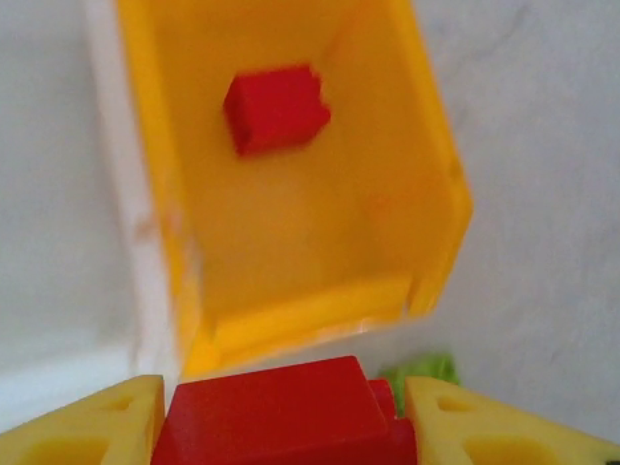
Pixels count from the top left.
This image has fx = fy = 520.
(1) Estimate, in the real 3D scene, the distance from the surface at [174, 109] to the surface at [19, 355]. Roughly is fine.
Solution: approx 13 cm
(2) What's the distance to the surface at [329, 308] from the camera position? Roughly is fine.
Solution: It's 22 cm away.
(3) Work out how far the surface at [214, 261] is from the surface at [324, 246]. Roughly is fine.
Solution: Approximately 6 cm.
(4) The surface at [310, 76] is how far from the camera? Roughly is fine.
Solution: Its depth is about 25 cm.
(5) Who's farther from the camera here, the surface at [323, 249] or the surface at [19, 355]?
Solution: I'd go with the surface at [323, 249].
